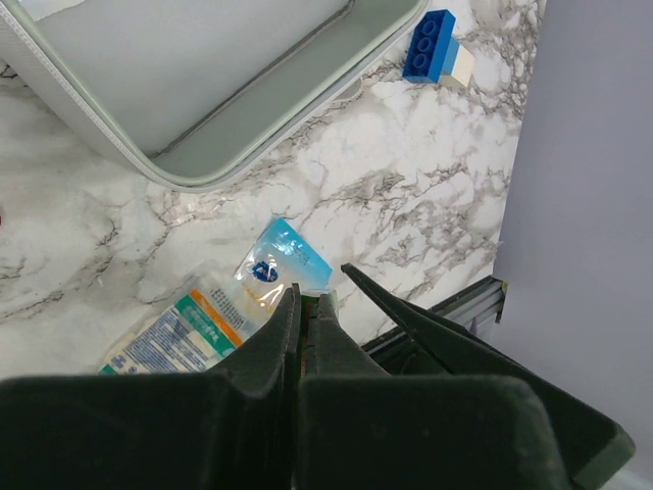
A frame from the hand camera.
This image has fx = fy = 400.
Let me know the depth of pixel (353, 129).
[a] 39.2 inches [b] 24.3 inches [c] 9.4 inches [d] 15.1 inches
d

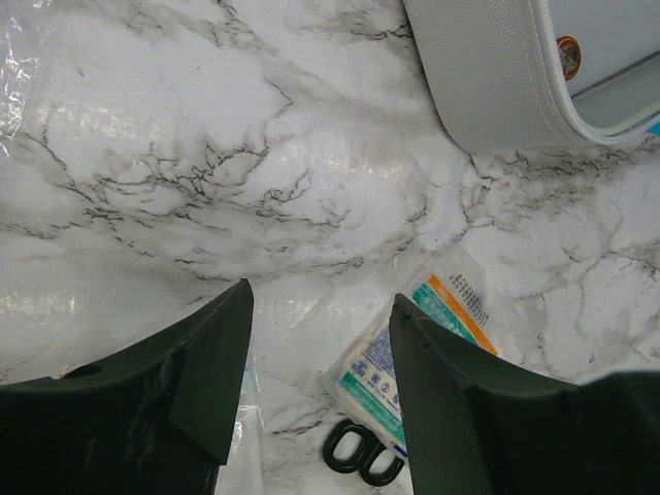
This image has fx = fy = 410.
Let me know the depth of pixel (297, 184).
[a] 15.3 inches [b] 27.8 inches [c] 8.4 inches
c

